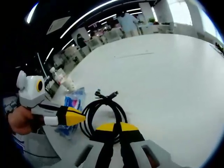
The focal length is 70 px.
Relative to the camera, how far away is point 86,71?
1.527 ft

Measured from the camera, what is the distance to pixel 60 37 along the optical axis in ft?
9.264

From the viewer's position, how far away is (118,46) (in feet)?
1.976

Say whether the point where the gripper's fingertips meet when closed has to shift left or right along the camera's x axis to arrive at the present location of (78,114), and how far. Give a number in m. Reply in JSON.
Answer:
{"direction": "left", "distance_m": 0.092}

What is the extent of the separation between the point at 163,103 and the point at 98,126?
179 millimetres

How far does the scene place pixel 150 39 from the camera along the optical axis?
0.498 meters

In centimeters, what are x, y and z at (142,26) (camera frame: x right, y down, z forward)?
(99.4, -224.9, 193.9)

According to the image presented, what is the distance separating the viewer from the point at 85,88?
330mm

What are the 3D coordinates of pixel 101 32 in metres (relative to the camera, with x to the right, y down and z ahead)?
(-0.564, -2.307, 2.436)

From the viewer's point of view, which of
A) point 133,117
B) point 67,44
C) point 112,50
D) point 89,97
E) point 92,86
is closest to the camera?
point 133,117

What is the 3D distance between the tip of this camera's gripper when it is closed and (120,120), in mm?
14

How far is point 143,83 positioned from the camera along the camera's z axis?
220 millimetres

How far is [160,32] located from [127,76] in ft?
10.653

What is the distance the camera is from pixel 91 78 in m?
0.371

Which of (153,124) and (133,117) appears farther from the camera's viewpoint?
(133,117)

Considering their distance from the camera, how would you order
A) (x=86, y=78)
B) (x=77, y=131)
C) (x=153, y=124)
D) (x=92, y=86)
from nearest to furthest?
(x=153, y=124)
(x=77, y=131)
(x=92, y=86)
(x=86, y=78)

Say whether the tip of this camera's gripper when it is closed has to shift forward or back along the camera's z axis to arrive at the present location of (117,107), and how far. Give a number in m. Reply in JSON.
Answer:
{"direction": "forward", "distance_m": 0.029}

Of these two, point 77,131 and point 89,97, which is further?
point 89,97

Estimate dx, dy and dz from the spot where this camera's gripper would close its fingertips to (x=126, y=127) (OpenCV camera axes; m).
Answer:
(0.003, -0.004, -0.042)

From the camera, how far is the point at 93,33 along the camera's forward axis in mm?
2278

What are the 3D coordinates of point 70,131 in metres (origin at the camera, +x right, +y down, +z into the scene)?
(-0.146, 0.146, 0.180)

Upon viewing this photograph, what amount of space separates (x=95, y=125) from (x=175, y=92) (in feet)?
0.775

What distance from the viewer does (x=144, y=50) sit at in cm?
37.7

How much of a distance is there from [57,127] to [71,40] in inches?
191.82

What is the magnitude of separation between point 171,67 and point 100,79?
0.301 m

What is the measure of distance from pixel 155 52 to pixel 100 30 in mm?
3227
